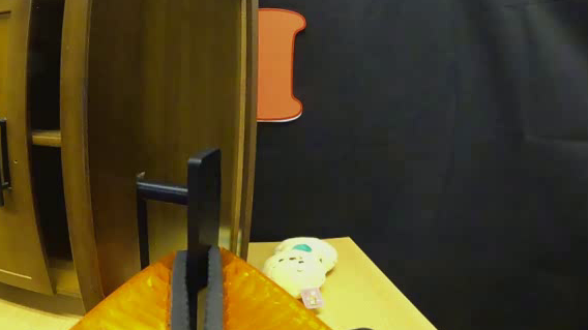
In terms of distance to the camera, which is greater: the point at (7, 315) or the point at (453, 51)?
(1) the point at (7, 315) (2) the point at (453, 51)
(2) the point at (453, 51)
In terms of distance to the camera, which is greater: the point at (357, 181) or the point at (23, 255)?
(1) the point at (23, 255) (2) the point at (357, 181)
(2) the point at (357, 181)
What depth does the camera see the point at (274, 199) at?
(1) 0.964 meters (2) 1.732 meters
(1) 0.964 meters
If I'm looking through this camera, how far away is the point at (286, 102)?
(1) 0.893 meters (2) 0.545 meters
(1) 0.893 meters
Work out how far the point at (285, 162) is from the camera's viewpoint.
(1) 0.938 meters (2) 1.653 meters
(1) 0.938 meters
